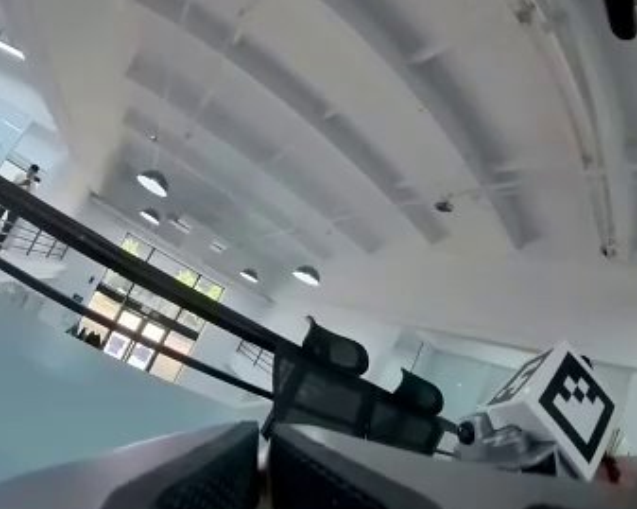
1. Need to know if the spot at 42,74 is further from the camera than the spot at 233,192.
No
2. What's the camera depth reading for the spot at 327,150 in feet?
14.4 ft
3. Please tell me whether the spot at 486,430 or the spot at 314,42 is farther from the camera.
The spot at 314,42
4. How much more remote from the camera is the spot at 297,226 than the spot at 329,178 in feet?
4.6 ft
5. Distance, the spot at 233,192 to the spot at 486,430 in feet?
20.5 ft
6. How far from the spot at 297,226 is the spot at 314,42 in feet?
12.8 ft
